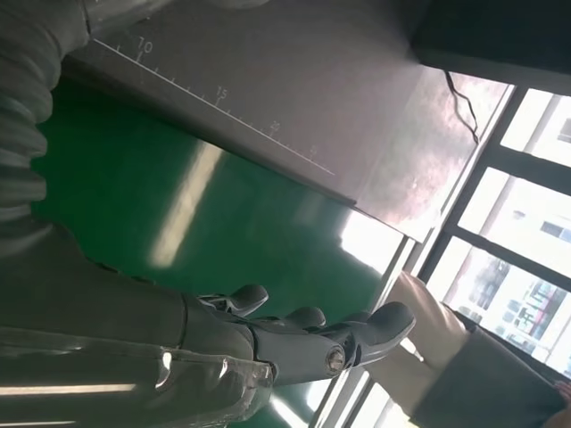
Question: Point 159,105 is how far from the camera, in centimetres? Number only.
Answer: 19.8

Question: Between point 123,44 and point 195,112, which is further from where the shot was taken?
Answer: point 195,112

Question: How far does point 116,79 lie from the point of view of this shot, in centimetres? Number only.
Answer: 17.8

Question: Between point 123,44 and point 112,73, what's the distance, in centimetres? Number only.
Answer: 1.4

